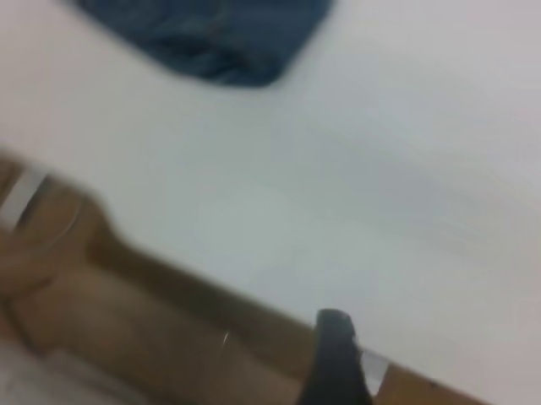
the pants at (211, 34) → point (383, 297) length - 26.6 cm
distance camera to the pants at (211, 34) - 45.2 cm
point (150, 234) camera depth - 40.7 cm
